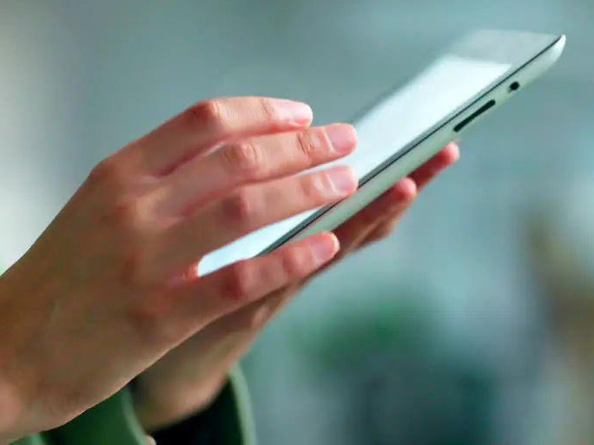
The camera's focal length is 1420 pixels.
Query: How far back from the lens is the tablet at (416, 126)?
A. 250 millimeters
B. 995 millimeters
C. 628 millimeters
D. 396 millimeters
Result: C.
